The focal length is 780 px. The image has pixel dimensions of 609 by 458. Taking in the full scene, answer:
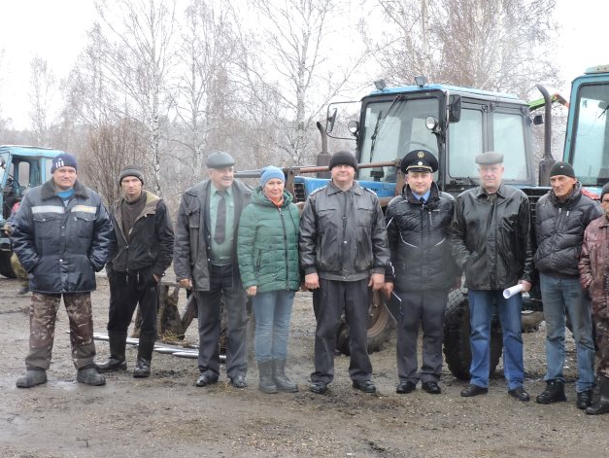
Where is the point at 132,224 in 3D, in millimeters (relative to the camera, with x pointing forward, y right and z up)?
(6411, -1417, 40)

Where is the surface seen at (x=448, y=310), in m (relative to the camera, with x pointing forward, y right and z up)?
(6.45, 1.19, -0.67)

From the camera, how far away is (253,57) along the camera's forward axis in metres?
21.8

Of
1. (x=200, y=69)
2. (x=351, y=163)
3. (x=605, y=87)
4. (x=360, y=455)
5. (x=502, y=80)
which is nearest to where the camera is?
(x=360, y=455)

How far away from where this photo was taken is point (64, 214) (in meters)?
6.13

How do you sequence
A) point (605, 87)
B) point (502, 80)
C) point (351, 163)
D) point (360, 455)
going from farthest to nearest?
1. point (502, 80)
2. point (605, 87)
3. point (351, 163)
4. point (360, 455)

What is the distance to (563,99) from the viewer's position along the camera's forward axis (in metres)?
8.28

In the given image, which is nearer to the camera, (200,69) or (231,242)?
(231,242)

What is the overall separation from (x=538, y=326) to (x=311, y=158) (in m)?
16.3

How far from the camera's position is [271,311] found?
6109mm

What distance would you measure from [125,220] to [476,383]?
3.11 m

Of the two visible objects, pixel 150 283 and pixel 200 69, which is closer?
pixel 150 283

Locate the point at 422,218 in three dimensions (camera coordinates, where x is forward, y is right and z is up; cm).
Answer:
(610, 92, 8)

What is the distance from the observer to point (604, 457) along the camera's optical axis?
4602 millimetres

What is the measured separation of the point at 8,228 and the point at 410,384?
370 inches

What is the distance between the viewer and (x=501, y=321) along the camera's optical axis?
19.7 feet

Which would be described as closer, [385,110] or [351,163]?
[351,163]

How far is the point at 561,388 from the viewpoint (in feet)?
19.3

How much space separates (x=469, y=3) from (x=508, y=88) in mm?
2426

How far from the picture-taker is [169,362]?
7176 mm

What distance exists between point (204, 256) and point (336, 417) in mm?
1682

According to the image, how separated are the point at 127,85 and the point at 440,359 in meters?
20.1

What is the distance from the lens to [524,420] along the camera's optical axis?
17.7 feet
